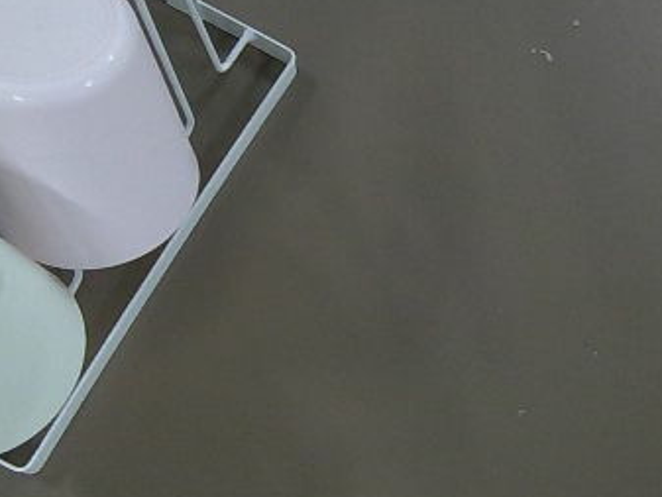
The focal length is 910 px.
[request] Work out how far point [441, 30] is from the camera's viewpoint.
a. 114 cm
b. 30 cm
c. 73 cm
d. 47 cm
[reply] d
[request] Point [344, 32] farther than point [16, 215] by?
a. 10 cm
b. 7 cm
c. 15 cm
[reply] c
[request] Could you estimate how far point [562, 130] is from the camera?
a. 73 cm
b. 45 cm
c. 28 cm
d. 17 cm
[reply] b
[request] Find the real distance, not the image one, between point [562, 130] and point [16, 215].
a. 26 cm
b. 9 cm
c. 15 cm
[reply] a
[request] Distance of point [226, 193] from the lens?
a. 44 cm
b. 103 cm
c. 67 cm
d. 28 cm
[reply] a
